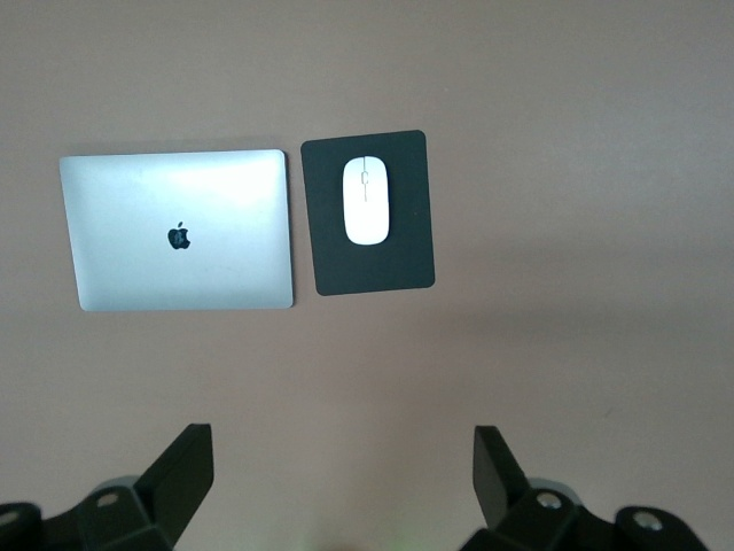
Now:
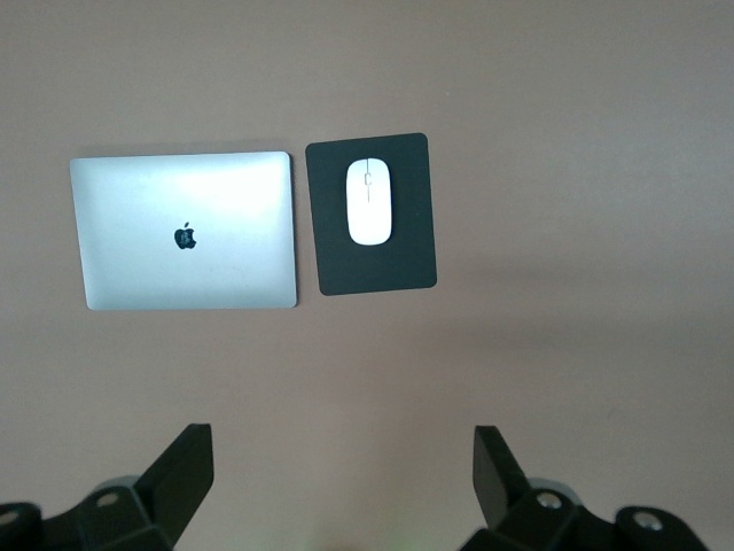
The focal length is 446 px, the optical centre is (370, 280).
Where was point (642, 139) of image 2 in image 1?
[645, 135]
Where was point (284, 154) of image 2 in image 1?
[279, 152]
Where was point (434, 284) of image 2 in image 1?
[432, 283]
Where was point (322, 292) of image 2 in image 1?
[319, 292]
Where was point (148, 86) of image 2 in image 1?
[138, 82]
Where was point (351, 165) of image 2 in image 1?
[347, 164]
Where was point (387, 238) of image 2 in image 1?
[384, 237]
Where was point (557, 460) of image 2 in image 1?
[555, 458]
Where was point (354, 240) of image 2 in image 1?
[351, 239]
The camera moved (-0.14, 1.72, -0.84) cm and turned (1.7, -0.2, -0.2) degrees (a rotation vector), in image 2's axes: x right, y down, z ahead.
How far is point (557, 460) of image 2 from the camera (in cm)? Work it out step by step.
In image 1: (555, 458)
Lens distortion: small
Corrected for the turn = (555, 458) rotated by (-1.7, 0.2, 0.2) degrees = (558, 474)
Shift in y = 474 − 460 = 14 px
Pixels from centre = 474 − 280 = 194 px
Depth = (focal length × move down − pixels from centre × move ahead) ÷ shift = (446 × 1.72 − 194 × (-0.84)) ÷ 14 = (767.12 − (-162.96)) ÷ 14 = 930.08 ÷ 14 = 66.4 cm
